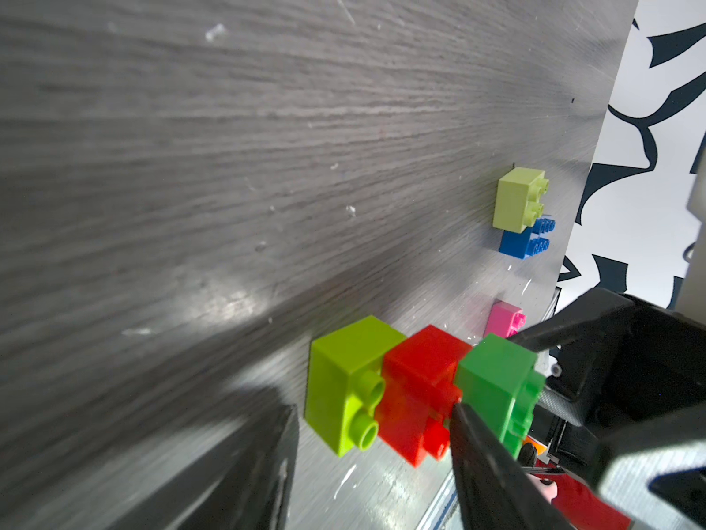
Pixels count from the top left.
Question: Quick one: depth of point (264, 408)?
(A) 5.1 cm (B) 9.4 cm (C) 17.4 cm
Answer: (B) 9.4 cm

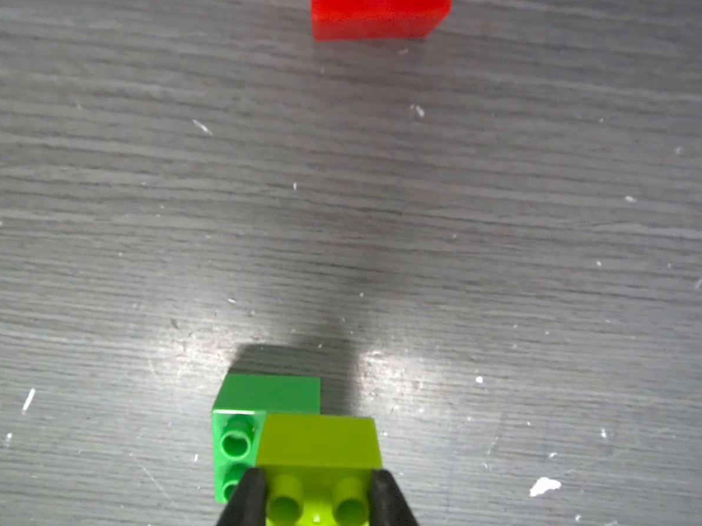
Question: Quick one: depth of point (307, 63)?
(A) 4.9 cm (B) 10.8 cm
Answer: (B) 10.8 cm

